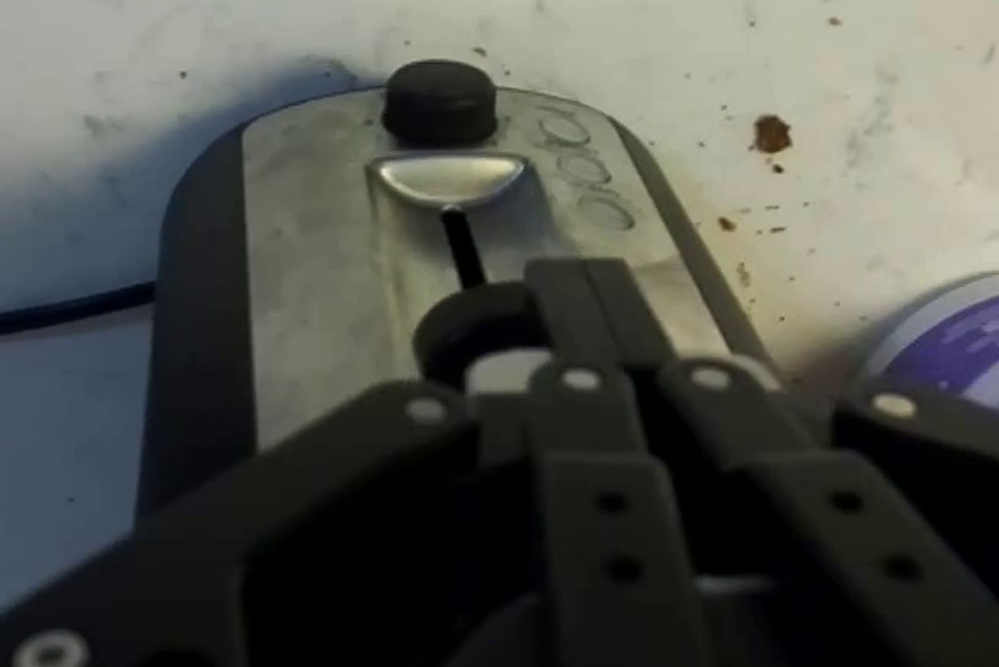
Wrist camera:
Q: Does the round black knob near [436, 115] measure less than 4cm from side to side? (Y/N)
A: Y
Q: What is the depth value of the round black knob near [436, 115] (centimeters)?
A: About 28.7cm
